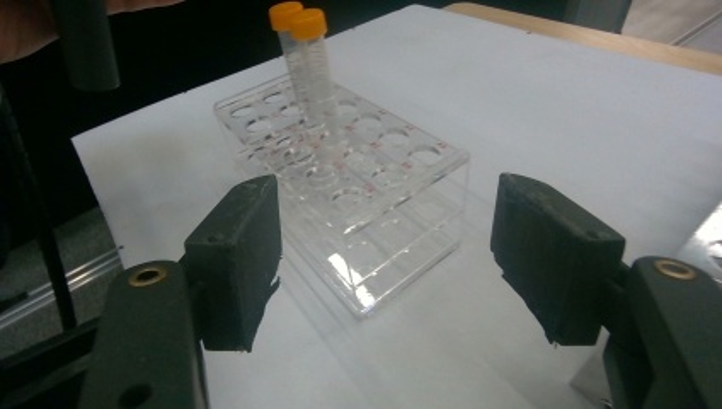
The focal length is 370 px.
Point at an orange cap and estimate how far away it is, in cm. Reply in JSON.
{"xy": [309, 28], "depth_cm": 21.0}
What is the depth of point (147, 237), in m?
0.27
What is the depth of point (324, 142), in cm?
21.1
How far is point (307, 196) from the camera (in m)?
0.18
